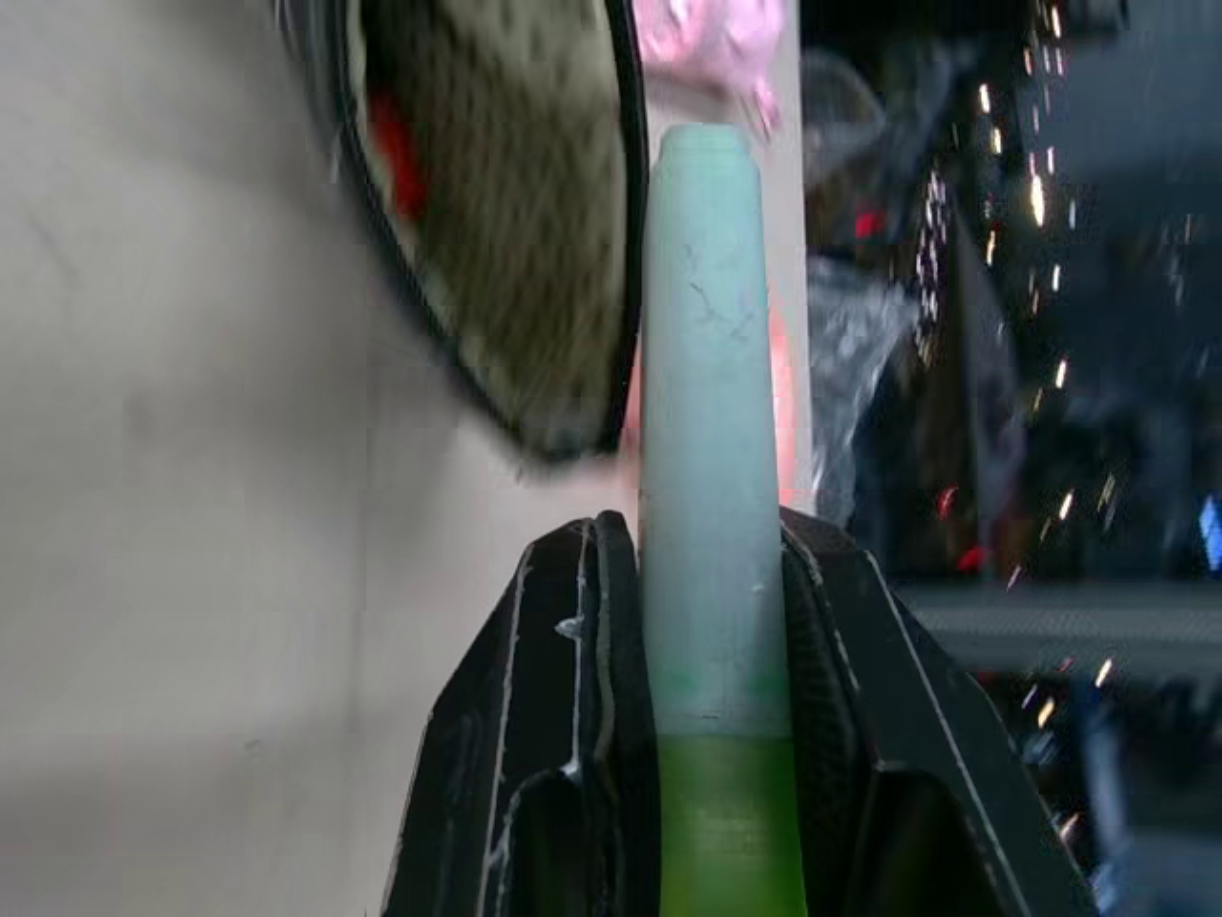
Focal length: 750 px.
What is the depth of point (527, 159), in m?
0.141
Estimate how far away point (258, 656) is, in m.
0.190
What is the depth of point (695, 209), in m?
0.097
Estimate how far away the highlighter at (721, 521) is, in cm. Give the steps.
Actual span ≈ 1.5 cm
Opposite edges: (641, 526), (778, 518)
Span in the image = √((778 - 641)² + (526 - 518)²) = 137 px
Depth = focal length × actual span / span in the image = 750 × 1.5 / 137 = 8.2 cm
